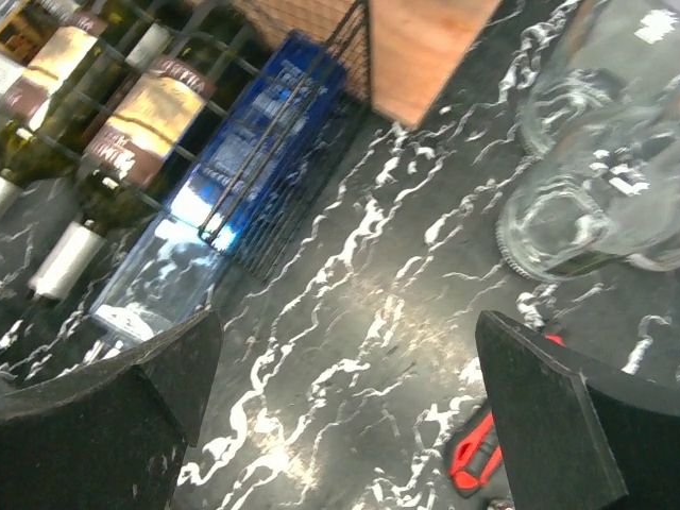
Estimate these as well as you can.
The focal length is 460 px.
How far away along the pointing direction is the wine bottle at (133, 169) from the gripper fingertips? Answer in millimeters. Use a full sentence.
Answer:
The remaining forward travel before the fingers are even with the wine bottle at (133, 169) is 204 millimeters.
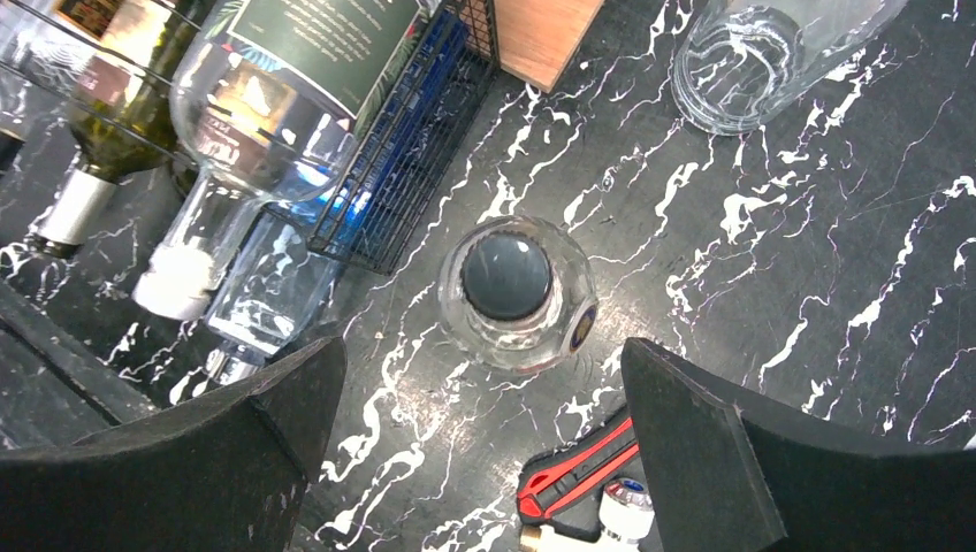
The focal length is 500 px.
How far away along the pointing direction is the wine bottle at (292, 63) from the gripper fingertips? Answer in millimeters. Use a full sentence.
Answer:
The remaining forward travel before the fingers are even with the wine bottle at (292, 63) is 139 millimeters.
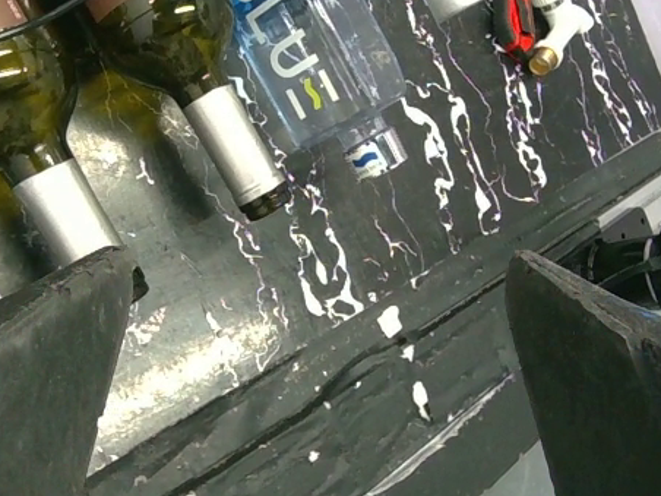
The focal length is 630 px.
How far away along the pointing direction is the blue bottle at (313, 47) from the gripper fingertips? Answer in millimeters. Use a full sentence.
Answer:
The remaining forward travel before the fingers are even with the blue bottle at (313, 47) is 198 millimeters.
